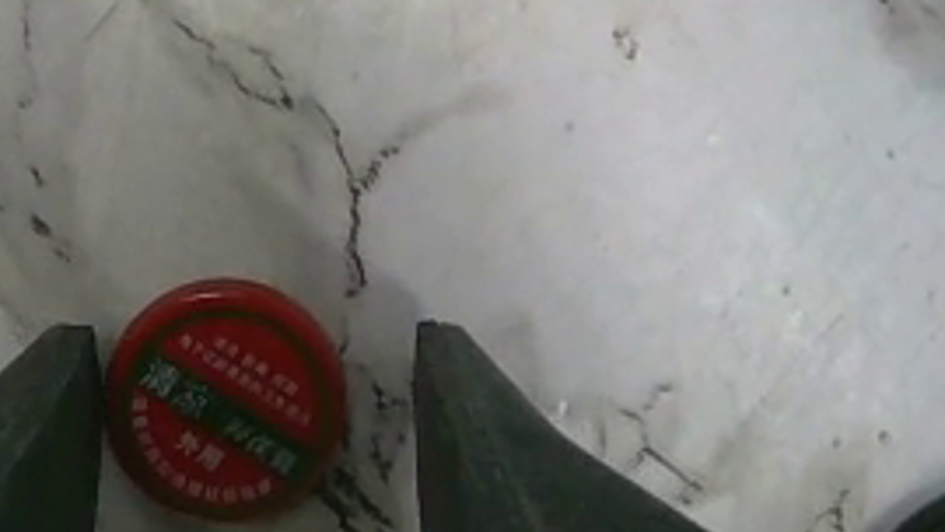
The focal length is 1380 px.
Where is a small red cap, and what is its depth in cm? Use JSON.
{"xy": [222, 372], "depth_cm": 14.7}
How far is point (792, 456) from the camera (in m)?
0.157
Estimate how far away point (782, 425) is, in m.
0.156
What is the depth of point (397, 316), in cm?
15.4
